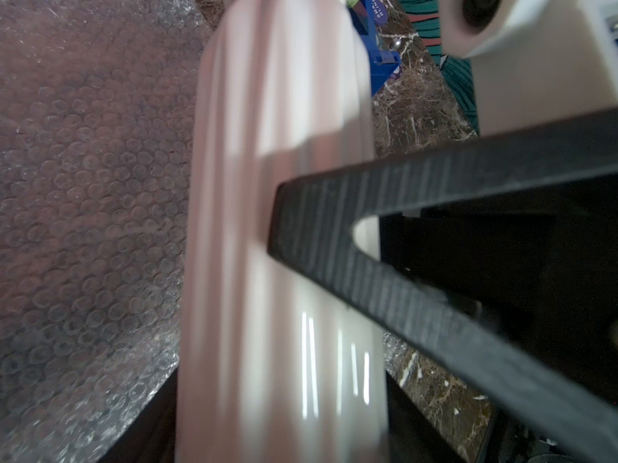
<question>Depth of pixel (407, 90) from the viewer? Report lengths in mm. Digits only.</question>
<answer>385</answer>
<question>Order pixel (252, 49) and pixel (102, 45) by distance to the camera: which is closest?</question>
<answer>pixel (252, 49)</answer>
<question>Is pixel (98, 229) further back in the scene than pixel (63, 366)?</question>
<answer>yes</answer>
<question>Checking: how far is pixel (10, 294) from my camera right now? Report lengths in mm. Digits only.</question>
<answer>125</answer>
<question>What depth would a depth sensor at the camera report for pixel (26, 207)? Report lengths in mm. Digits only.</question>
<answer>135</answer>
